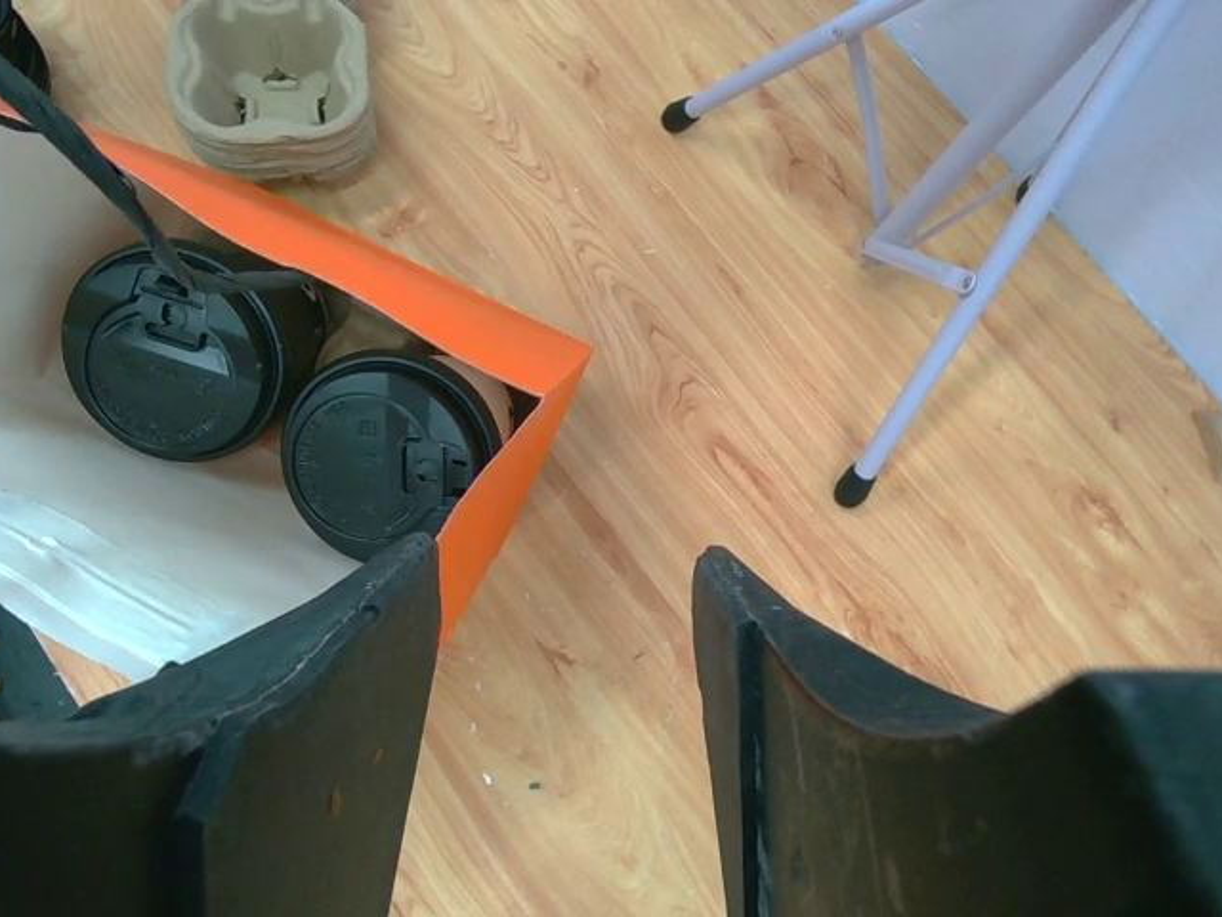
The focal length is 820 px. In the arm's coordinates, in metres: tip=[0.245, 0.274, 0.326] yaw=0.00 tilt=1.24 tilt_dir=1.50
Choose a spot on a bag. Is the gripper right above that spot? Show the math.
Bag: at (142, 553)
Spot straight below the gripper: (471, 687)
Error right in the image ≈ -0.113 m
Error up in the image ≈ 0.024 m
Image right, in the arm's axes = (cos(yaw), sin(yaw)) = (cos(0.00), sin(0.00)) = (1.000, 0.000)
Image up, in the arm's axes = (-sin(yaw), cos(yaw)) = (0.000, 1.000)
Move = error right × image right + error up × image up = -0.113 × (1.000, 0.000) + 0.024 × (0.000, 1.000) = (-0.113, 0.024) m
New position = tip + move = (0.245, 0.274) + (-0.113, 0.024) = (0.132, 0.298) m
Length of the move = √((-0.113)² + 0.024²) = 0.116 m
Lined up (within 0.02 m)? 0.116 ≥ 0.02, so no
